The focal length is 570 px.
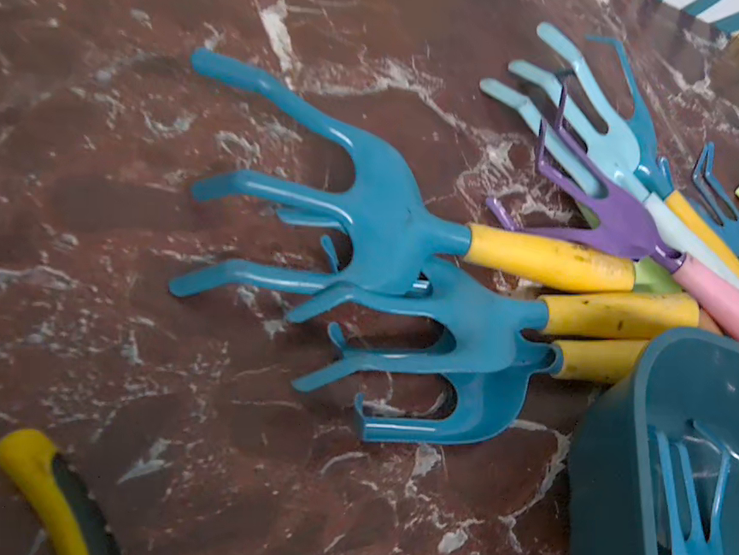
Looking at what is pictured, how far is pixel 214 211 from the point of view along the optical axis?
0.26m

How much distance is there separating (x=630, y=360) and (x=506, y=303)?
0.07 meters

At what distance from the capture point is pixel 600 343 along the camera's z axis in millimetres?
268

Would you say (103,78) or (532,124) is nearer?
(103,78)

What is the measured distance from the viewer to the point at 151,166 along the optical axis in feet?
0.84

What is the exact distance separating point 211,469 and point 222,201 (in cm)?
10.1

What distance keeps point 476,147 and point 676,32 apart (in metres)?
0.32

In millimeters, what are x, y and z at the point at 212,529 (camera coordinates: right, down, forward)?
(-48, 76, 198)

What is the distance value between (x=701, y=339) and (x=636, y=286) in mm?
74

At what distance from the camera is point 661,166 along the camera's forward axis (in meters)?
0.38

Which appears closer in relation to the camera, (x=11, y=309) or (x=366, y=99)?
(x=11, y=309)

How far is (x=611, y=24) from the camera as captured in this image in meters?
0.46

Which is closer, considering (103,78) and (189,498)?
(189,498)

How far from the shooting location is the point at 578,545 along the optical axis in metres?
0.21

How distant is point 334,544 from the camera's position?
0.20 m

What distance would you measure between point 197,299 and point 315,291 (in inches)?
1.58

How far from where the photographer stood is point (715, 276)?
0.973 ft

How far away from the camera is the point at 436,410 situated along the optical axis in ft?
0.80

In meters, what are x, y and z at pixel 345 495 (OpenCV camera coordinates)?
(-0.008, 0.075, 0.215)

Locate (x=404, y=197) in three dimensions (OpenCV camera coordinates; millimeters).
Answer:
(17, -32, 262)

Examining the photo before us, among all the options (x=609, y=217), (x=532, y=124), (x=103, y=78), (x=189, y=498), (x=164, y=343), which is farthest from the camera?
(x=532, y=124)

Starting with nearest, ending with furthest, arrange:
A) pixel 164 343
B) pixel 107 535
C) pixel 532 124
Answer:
pixel 107 535 → pixel 164 343 → pixel 532 124

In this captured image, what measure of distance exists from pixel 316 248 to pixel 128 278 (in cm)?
6.8
